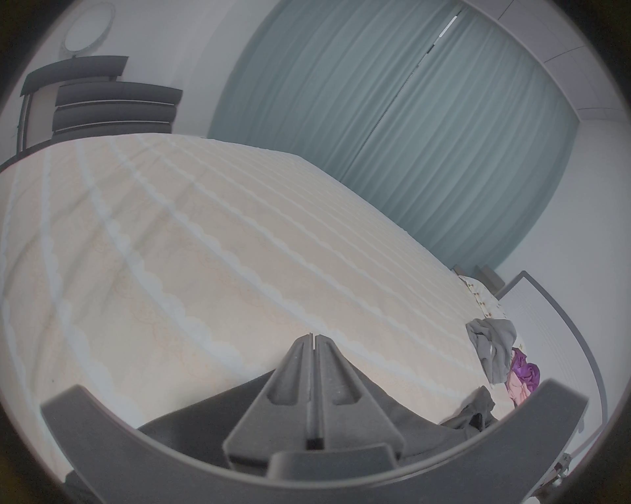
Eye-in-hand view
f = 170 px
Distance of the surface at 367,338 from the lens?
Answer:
7.3 inches
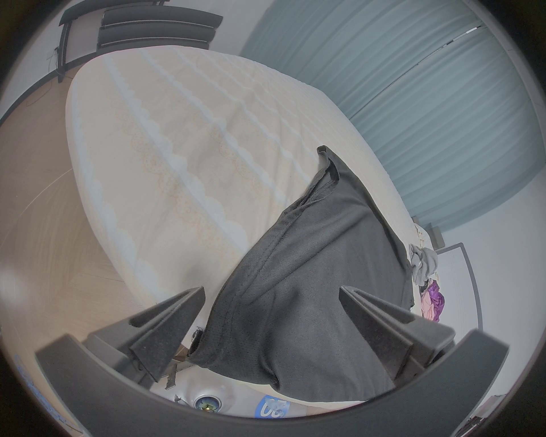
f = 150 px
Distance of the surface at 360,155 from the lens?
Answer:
21.6 inches
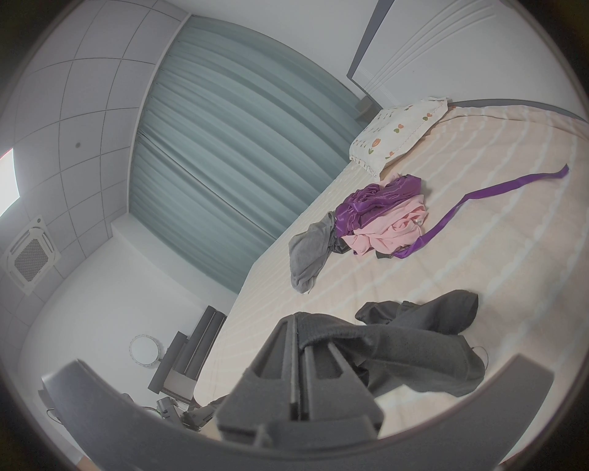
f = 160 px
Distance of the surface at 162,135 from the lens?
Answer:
55.4 inches
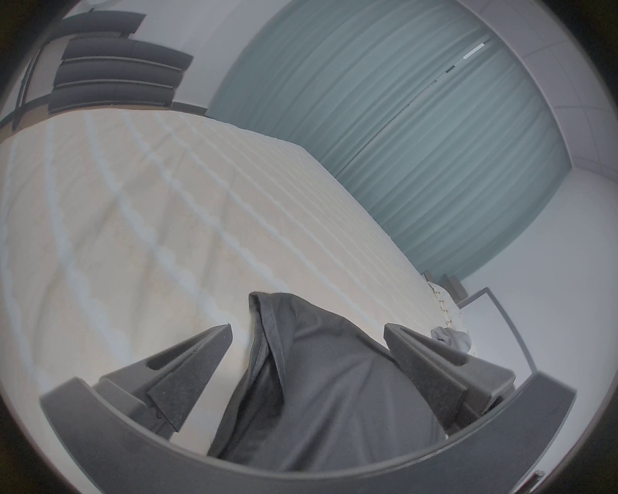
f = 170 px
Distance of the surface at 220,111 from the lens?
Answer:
54.0 inches
